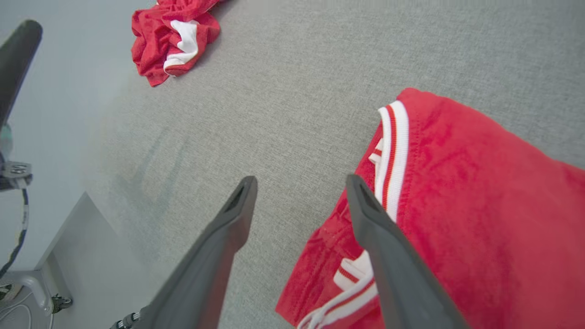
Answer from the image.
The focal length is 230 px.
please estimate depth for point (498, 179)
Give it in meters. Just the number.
0.108
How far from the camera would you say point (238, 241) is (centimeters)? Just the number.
8.4
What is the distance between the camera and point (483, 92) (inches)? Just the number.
6.4
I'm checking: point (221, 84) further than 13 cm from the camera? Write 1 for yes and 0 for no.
1
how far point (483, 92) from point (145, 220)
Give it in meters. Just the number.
0.352
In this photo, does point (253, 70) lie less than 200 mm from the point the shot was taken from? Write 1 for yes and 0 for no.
0
